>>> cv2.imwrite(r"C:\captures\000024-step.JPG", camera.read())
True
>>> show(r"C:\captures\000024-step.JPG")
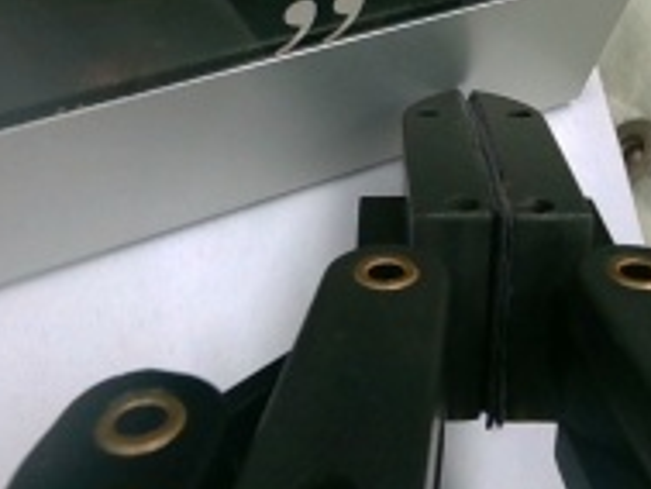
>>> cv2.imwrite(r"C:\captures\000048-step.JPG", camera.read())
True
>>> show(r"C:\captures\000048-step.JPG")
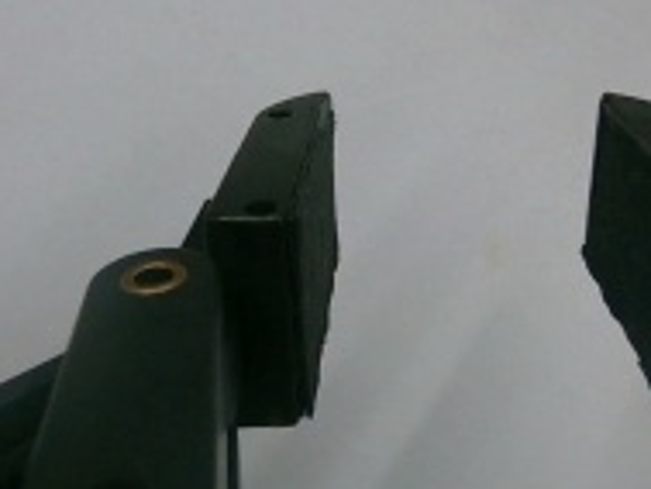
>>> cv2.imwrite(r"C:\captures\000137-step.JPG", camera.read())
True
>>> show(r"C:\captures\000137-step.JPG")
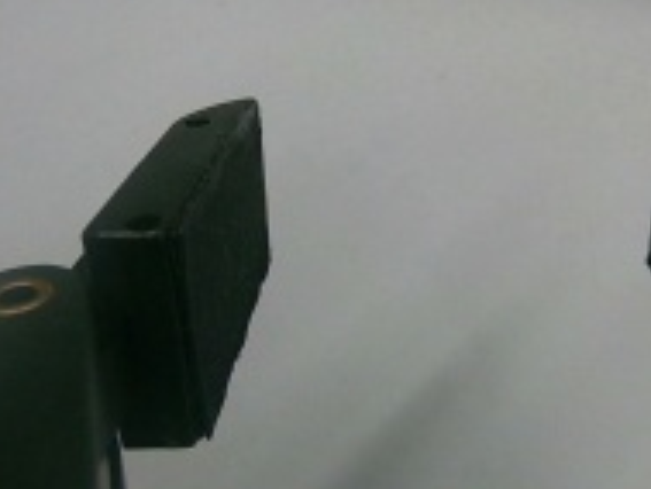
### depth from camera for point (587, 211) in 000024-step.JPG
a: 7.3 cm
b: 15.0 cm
a

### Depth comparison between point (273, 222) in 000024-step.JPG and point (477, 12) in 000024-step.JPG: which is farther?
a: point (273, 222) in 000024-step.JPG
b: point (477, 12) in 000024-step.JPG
a

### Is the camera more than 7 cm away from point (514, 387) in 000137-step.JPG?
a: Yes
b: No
a

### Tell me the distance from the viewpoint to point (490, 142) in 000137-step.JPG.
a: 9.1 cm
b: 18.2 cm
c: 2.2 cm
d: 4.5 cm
b

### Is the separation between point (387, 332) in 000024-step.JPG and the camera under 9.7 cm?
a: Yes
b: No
a

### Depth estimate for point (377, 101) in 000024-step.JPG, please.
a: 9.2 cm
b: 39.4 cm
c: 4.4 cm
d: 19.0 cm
a

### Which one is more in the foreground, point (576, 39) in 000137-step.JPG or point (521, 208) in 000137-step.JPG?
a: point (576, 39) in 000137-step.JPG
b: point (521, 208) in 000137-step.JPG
b

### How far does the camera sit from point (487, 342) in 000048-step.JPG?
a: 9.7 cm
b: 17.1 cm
b

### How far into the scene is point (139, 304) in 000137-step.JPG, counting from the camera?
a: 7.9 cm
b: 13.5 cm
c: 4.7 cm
a

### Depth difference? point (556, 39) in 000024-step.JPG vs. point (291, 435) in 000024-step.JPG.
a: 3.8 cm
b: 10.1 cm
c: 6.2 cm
a

